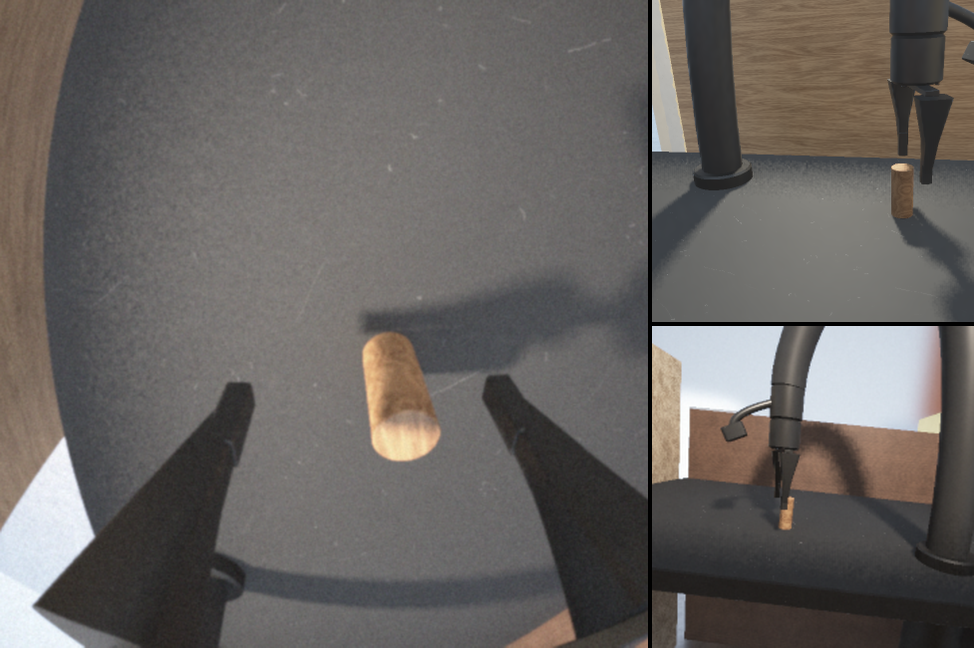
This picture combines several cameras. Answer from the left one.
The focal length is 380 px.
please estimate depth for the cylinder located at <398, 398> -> 13.4 cm
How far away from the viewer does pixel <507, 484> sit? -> 23.3 cm
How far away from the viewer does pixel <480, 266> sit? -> 16.5 cm
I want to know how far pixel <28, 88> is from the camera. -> 34.3 cm
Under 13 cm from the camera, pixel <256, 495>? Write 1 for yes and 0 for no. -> 0
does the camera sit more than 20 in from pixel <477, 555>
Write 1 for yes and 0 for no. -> 0
